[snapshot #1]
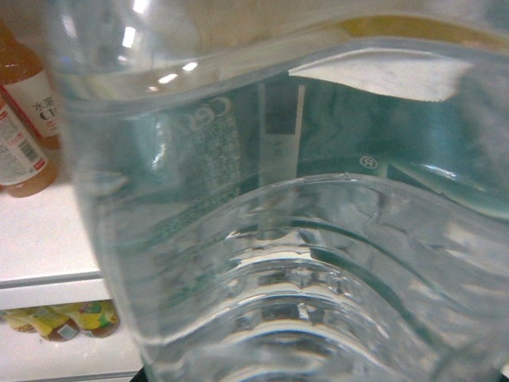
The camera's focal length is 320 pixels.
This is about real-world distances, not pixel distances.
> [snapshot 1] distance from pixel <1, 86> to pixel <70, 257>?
~25 cm
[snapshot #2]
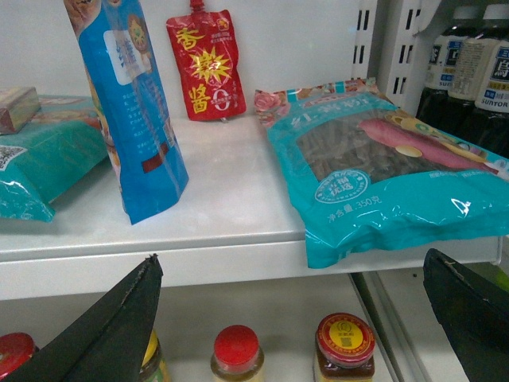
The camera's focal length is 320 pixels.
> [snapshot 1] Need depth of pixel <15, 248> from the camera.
~35 cm
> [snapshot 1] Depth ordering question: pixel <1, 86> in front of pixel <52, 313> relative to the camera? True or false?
true
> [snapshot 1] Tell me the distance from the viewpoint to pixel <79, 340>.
~56 cm
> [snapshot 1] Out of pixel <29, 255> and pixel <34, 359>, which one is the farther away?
pixel <34, 359>
